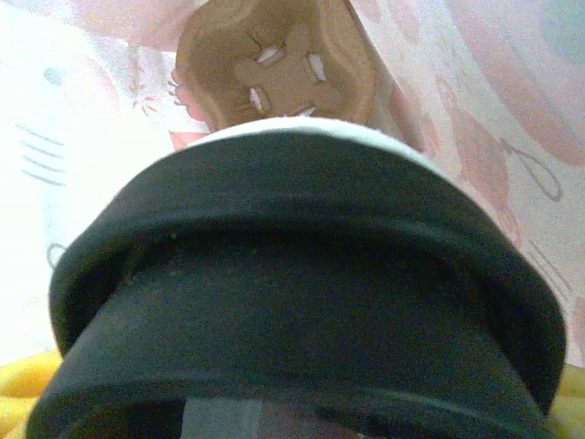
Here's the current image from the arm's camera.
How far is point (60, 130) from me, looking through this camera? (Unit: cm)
Around 27.4 cm.
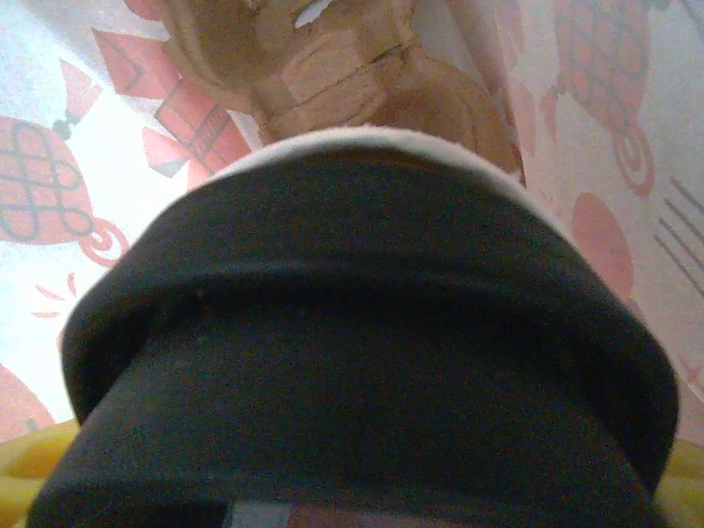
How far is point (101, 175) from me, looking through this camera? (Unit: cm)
Around 22.9 cm.
